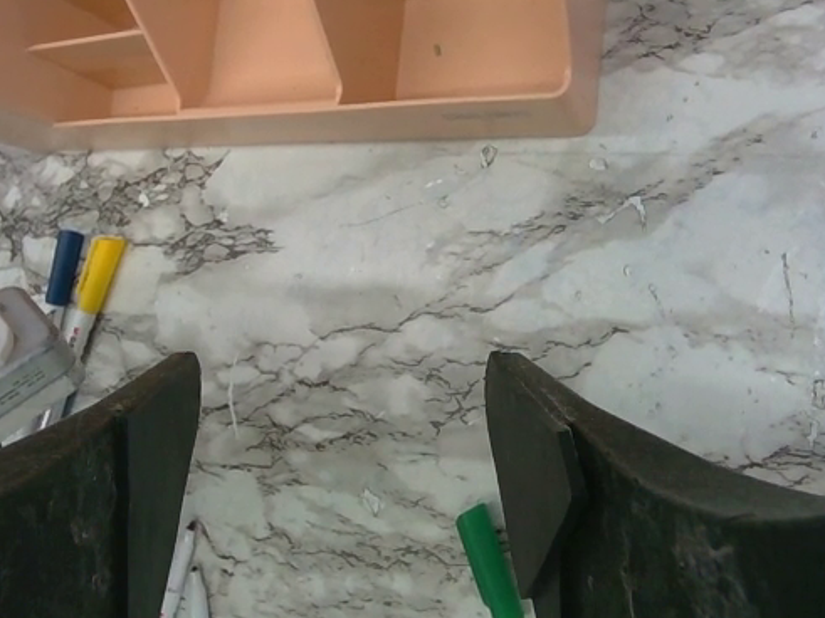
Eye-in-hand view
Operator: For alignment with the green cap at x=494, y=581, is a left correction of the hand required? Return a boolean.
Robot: False
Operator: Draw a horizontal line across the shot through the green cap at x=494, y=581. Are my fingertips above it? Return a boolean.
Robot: True.
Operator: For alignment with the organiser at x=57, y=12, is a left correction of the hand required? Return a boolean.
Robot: True
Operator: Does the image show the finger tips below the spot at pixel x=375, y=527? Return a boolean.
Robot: False.
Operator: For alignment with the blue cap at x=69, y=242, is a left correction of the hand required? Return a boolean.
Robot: True
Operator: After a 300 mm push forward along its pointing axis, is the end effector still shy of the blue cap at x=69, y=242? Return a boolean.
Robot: False
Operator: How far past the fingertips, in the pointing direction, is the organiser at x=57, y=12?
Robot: 8.5 in from the fingertips.
